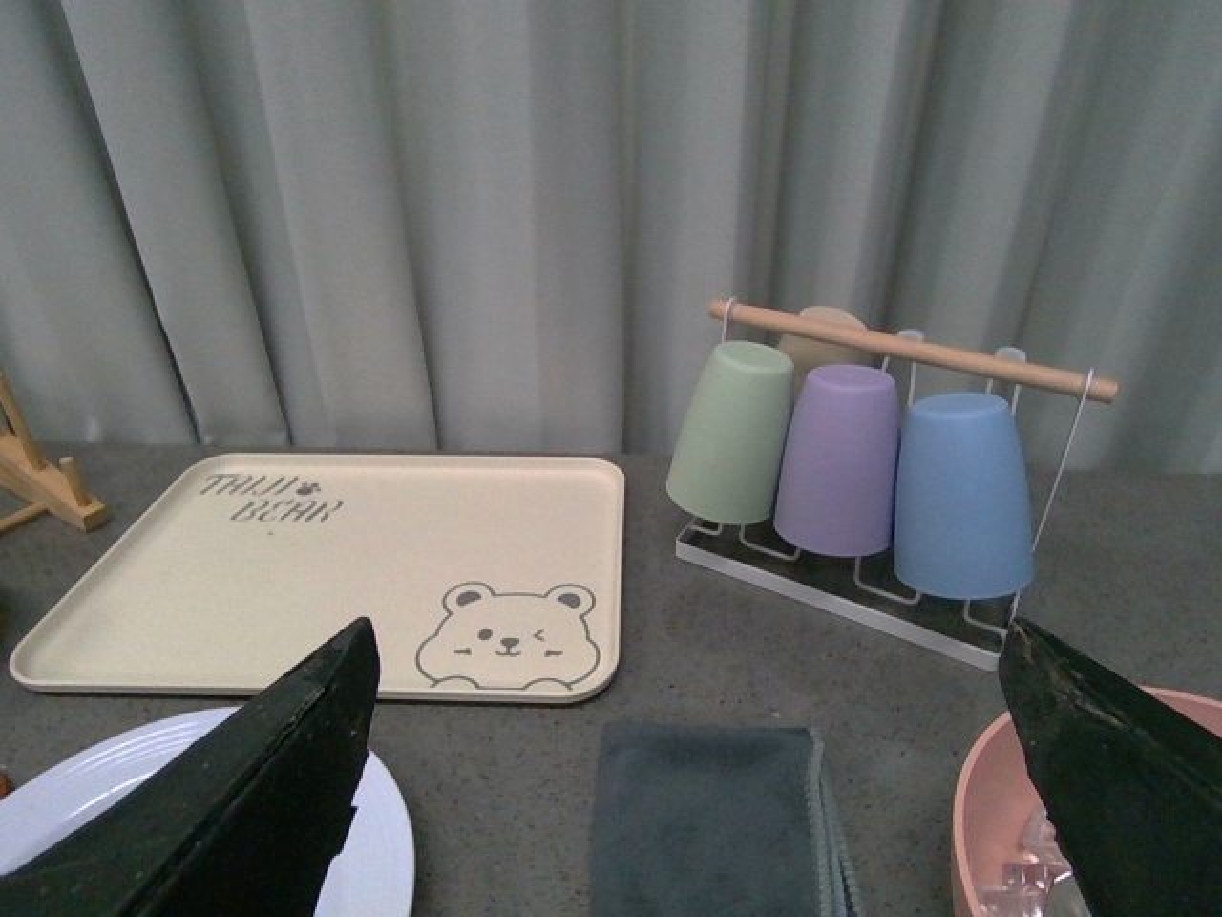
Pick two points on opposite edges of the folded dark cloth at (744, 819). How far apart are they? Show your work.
Physical size: about 12.1 cm
Opposite edges: (594, 819), (835, 819)
Size in the image = 835 - 594 = 241 px
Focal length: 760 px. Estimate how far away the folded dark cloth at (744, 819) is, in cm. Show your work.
Distance = focal length * physical size / size in the image = 760 * 12.1 / 241 = 38.2 cm
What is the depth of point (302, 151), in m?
0.56
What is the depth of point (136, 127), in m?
0.55
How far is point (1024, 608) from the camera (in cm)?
53.3
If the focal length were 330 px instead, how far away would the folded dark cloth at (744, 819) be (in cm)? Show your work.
Distance = focal length * physical size / size in the image = 330 * 12.1 / 241 = 16.6 cm
